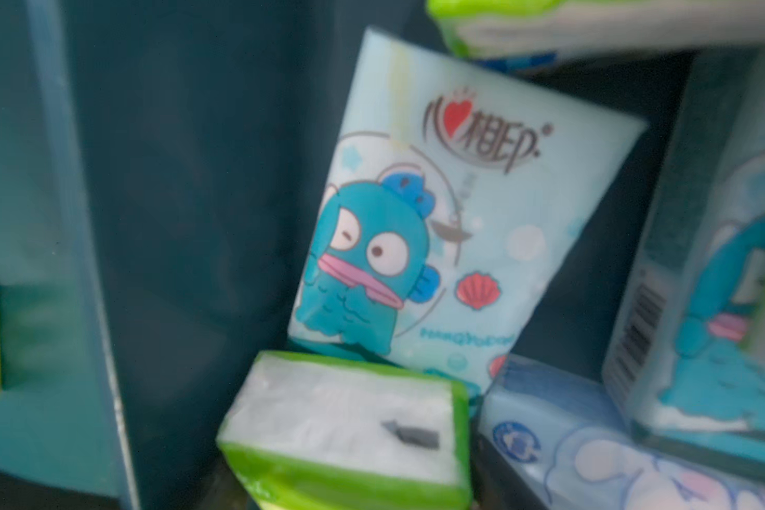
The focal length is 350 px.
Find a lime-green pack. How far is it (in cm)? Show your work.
Location: (344, 437)
Opposite edges: (218, 444), (470, 491)
Size in the image = √((470 − 218)² + (491 − 444)²) = 256 px
Real size ≈ 5.2 cm
Distance from the camera = focal length × real size / size in the image = 350 × 5.2 / 256 = 7.1 cm
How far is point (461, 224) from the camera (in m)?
0.068
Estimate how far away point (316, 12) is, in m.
0.091
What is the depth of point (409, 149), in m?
0.067
